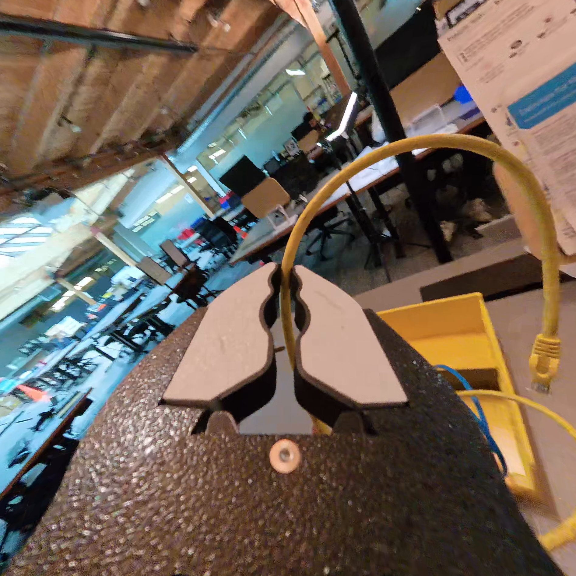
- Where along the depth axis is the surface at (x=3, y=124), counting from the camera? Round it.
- That's 3.1 metres.
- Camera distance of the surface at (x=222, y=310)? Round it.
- I'd estimate 0.1 metres.
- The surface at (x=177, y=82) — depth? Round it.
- It's about 4.8 metres away.
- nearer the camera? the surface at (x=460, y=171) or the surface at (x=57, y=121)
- The surface at (x=460, y=171), by the look of it.
